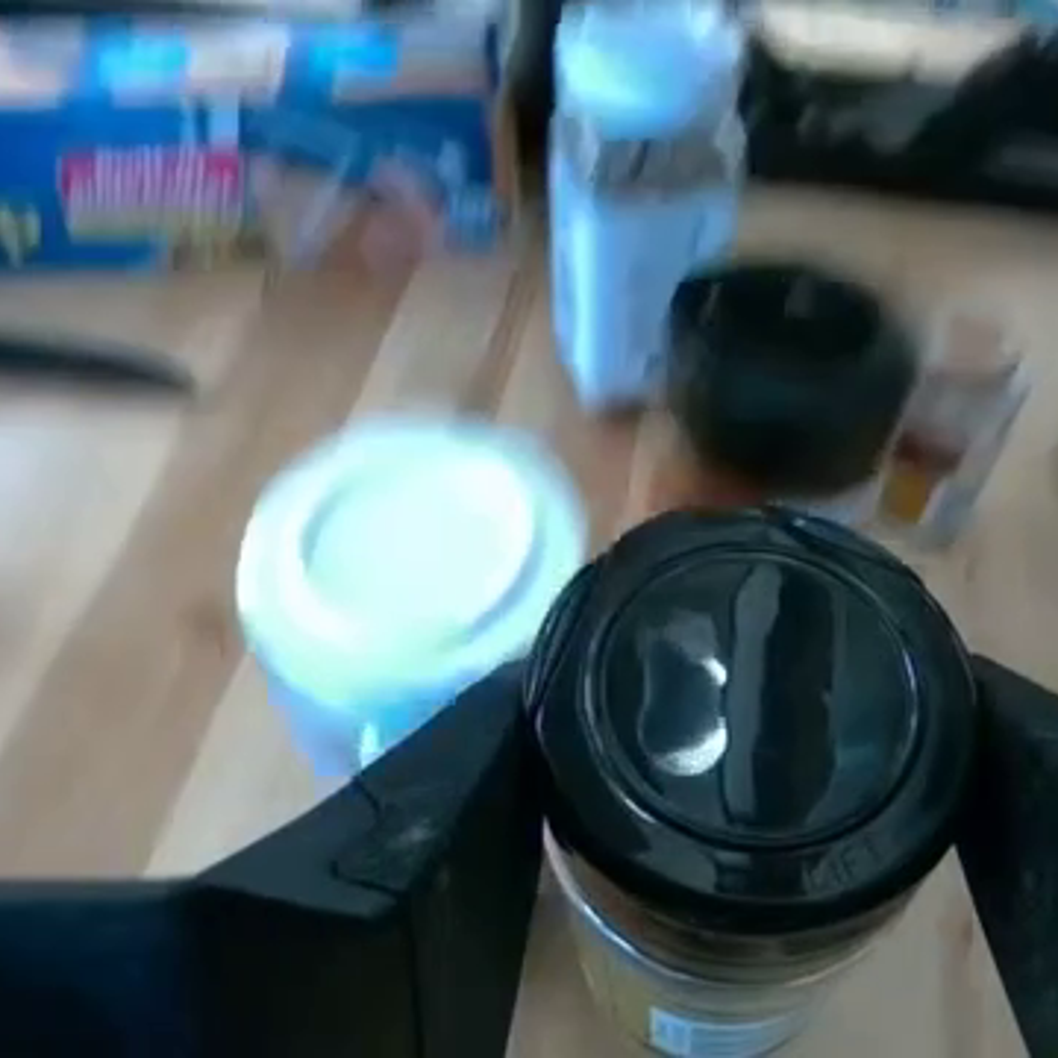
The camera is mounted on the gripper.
the black lid seen at column 750, row 695 width across (inches): 1.7
distance from camera to the black lid seen at column 750, row 695 (inches): 3.6
the white-lidded jar seen at column 412, row 553 / the black lid seen at column 750, row 695 distance (inches): 2.1
the white-lidded jar seen at column 412, row 553 camera depth (inches): 4.9
